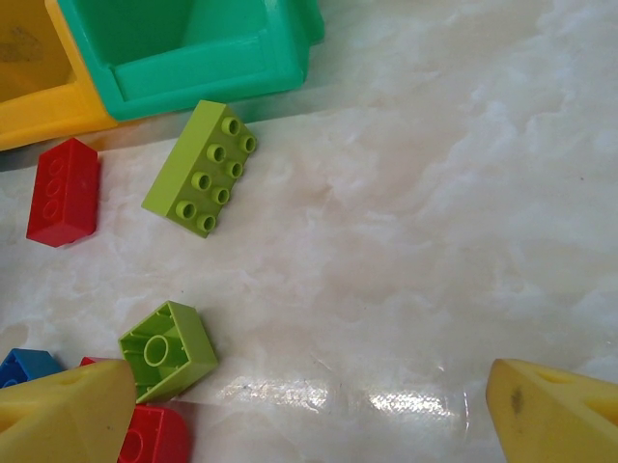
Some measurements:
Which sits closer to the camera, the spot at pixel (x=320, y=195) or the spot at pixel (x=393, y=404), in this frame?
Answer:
spot at pixel (x=393, y=404)
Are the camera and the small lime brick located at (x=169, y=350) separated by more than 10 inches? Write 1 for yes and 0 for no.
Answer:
0
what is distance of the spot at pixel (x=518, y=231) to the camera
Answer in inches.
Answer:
5.7
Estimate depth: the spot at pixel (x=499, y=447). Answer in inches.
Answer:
4.9
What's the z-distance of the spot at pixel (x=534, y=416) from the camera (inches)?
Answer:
3.0
